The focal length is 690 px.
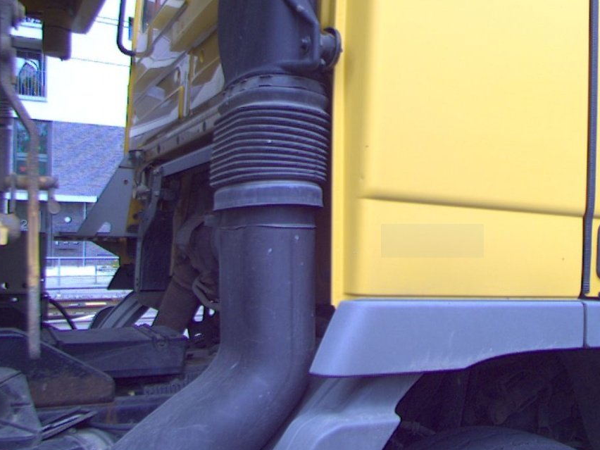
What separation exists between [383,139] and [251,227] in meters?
0.42

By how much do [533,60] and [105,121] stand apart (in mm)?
2307

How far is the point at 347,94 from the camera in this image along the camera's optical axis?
1507 millimetres

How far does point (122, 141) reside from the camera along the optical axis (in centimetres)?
310

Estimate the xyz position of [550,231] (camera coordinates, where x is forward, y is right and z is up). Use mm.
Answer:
(1212, 452, -10)

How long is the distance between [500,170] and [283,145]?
1.54ft

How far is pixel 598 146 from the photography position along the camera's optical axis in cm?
124

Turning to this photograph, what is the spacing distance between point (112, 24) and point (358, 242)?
2.40 metres

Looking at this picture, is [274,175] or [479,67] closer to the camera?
[274,175]

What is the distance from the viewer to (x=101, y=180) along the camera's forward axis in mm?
3024

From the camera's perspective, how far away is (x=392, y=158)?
149 cm

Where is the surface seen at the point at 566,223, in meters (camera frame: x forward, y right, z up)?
(1.36, 0.54, 0.00)

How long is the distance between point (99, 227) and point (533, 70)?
2.13 metres

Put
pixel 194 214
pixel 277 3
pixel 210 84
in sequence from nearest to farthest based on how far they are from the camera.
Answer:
pixel 210 84
pixel 194 214
pixel 277 3

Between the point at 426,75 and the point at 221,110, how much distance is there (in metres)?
0.49

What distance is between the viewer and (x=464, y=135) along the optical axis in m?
1.49

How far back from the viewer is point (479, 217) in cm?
145

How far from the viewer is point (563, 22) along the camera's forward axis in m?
1.21

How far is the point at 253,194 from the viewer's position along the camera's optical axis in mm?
1225

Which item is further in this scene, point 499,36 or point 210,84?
point 499,36

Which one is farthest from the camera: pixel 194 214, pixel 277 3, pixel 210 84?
pixel 277 3

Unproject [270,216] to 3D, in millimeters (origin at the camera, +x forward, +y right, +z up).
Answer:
(1358, -54, 16)

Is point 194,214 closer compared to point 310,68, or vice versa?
point 194,214
